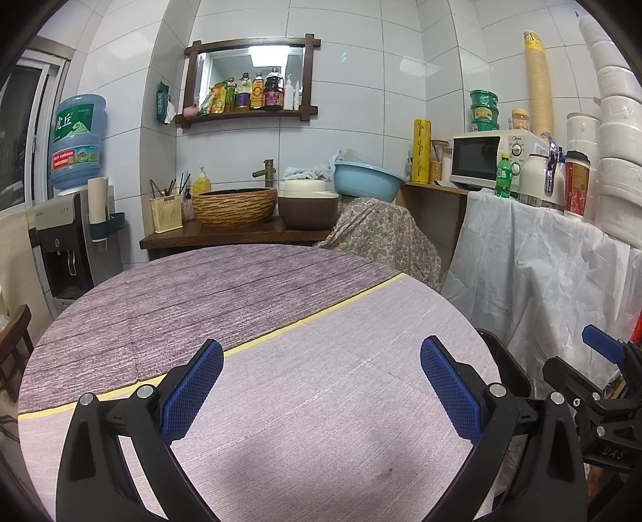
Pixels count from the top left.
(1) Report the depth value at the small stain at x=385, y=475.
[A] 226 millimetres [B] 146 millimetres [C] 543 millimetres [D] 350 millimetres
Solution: [B] 146 millimetres
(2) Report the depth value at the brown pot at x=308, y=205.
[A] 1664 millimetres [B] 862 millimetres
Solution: [B] 862 millimetres
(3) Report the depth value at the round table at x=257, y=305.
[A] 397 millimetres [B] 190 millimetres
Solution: [A] 397 millimetres
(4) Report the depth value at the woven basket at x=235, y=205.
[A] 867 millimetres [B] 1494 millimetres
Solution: [A] 867 millimetres
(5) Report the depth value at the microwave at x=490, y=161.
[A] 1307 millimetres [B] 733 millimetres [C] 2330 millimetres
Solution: [B] 733 millimetres
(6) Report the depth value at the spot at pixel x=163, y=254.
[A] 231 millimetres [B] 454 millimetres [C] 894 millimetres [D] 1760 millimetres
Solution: [C] 894 millimetres
